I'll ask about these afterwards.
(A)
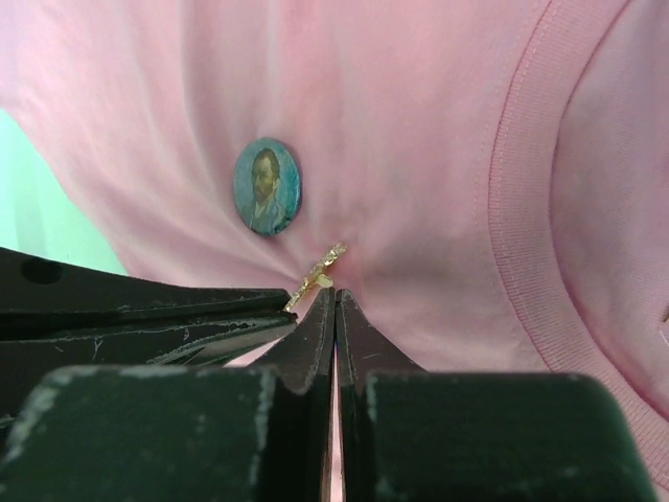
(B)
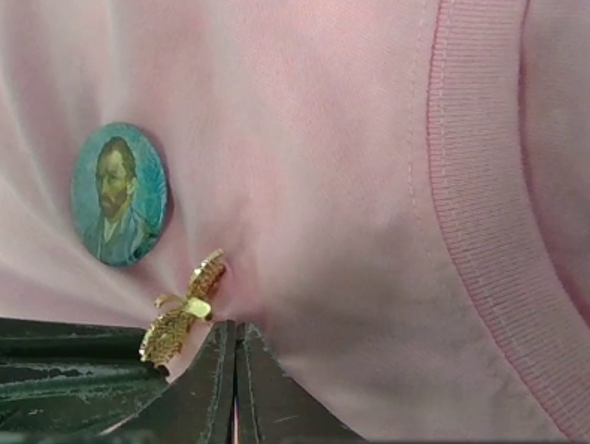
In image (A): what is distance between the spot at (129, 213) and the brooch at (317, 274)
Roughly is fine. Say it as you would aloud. six inches
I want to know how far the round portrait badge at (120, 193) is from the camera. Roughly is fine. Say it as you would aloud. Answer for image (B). seven inches
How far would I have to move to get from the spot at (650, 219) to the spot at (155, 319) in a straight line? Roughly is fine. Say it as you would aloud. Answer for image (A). five inches
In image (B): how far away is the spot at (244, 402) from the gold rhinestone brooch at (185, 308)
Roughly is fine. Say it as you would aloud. two inches
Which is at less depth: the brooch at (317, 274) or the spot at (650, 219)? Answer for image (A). the spot at (650, 219)
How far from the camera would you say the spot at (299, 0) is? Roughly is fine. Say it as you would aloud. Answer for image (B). six inches
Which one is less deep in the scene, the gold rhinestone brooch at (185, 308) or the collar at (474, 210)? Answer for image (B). the collar
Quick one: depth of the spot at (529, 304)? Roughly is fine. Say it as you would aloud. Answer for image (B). five inches
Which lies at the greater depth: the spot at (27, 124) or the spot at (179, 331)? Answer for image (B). the spot at (27, 124)
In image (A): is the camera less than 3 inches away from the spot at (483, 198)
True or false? false
